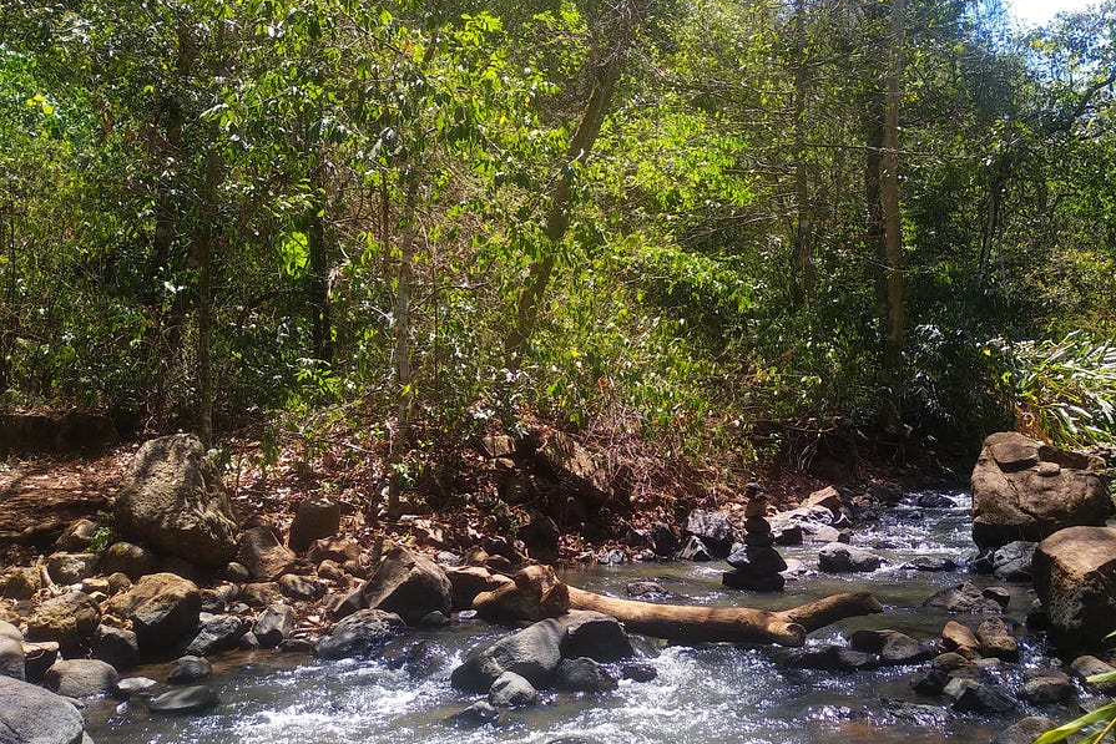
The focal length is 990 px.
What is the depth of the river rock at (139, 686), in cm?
540.6
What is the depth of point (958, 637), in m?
6.566
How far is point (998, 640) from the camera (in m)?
6.508
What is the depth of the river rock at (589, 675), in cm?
581.2
